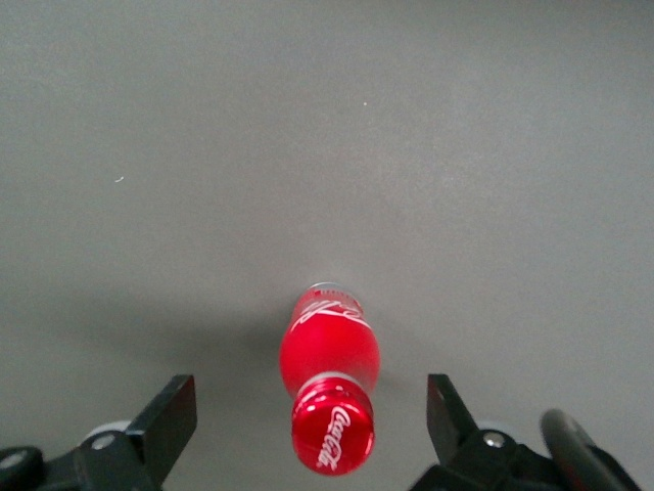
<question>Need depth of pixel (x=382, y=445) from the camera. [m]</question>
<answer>It's about 0.305 m away.</answer>
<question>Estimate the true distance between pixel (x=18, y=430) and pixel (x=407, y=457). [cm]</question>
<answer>Just about 29.5 cm.</answer>
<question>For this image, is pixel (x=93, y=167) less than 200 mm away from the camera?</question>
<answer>No</answer>
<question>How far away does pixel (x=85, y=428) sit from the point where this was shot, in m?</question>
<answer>Looks like 0.295 m.</answer>
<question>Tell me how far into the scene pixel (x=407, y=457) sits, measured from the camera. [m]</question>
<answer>It's roughly 0.306 m from the lens.</answer>
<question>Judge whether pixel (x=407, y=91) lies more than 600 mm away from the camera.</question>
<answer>No</answer>
